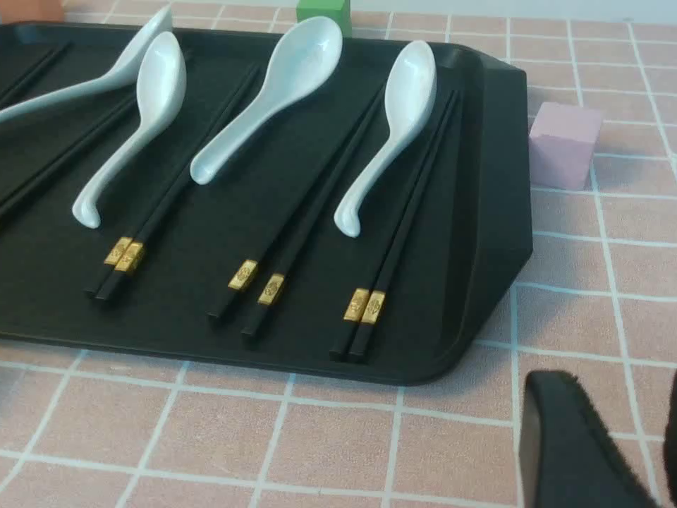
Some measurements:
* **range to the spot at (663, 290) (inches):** 11.9
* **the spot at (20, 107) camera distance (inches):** 16.3
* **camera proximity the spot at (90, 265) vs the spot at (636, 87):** spot at (90, 265)
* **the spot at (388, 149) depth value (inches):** 14.4
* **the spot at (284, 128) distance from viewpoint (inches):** 16.1
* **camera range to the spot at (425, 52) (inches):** 16.0
